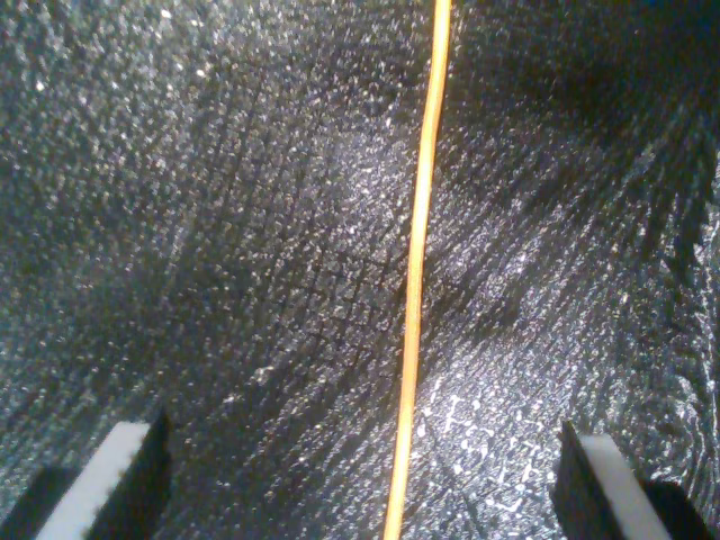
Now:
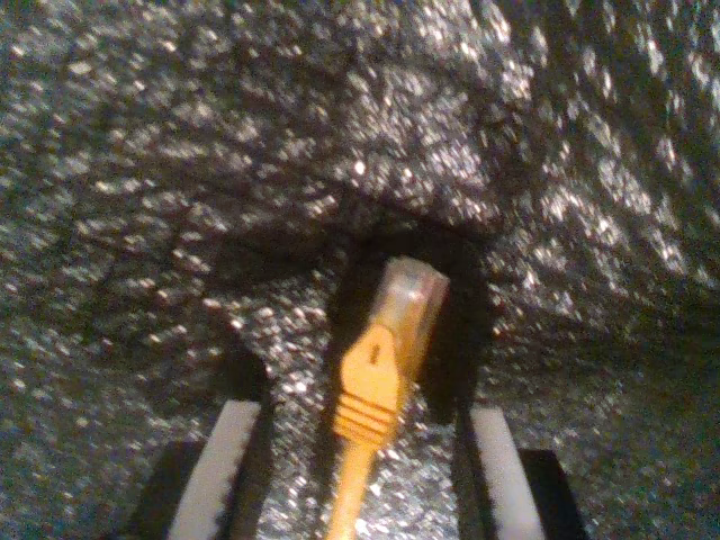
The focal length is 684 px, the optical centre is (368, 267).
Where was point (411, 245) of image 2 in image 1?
out of view
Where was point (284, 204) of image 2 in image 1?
out of view
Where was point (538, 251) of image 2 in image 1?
out of view
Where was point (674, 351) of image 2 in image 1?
out of view
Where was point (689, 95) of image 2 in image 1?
out of view
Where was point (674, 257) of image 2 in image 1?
out of view
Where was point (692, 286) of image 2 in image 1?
out of view
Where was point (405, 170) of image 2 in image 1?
out of view
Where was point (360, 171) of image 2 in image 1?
out of view
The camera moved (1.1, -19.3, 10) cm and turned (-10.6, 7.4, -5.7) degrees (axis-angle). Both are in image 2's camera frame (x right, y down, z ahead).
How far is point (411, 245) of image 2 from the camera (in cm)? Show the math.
Same point in image 1: out of view, so can't triangulate
Depth ≈ 14.0 cm
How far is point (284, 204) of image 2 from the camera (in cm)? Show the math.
Same point in image 1: out of view, so can't triangulate
Depth ≈ 13.3 cm
